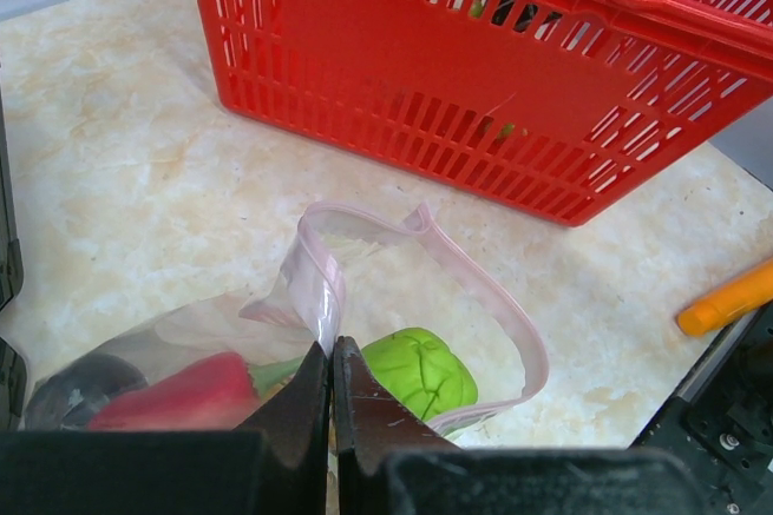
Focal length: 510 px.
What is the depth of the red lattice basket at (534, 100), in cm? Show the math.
Real size ≈ 40.5 cm
Edges: (238, 112), (745, 112)
Size in pixels = 745 - 238 = 507 px
Depth = focal length * real size / size in pixels = 510 * 40.5 / 507 = 40.7 cm
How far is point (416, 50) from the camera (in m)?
0.37
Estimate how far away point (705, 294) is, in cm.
50.2
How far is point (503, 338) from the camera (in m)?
0.44
